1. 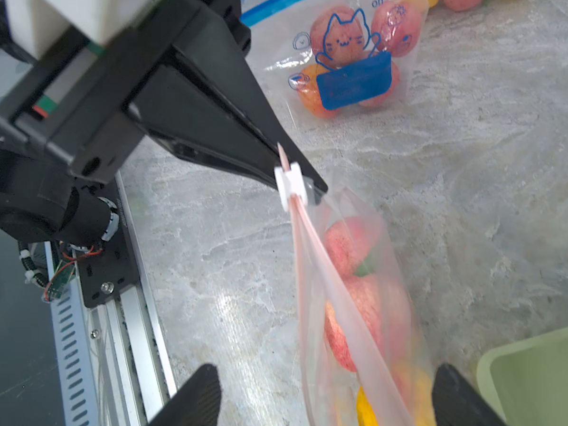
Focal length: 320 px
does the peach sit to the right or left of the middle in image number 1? right
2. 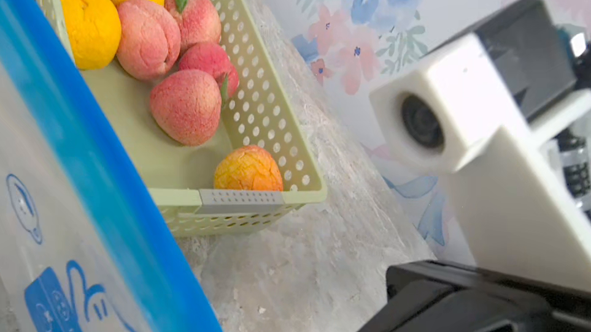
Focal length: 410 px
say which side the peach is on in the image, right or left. left
